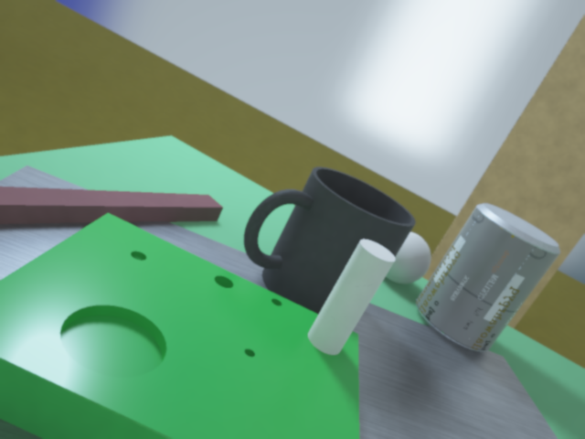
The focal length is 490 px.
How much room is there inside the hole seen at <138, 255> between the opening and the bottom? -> 0.3 cm
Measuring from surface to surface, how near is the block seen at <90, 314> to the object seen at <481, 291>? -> 13.7 cm
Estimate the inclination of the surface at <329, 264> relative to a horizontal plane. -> 90°
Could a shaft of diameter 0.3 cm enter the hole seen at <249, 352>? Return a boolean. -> true
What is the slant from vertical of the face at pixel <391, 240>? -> 0°
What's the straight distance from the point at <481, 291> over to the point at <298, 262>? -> 16.0 cm
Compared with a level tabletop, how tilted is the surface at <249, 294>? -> 0°
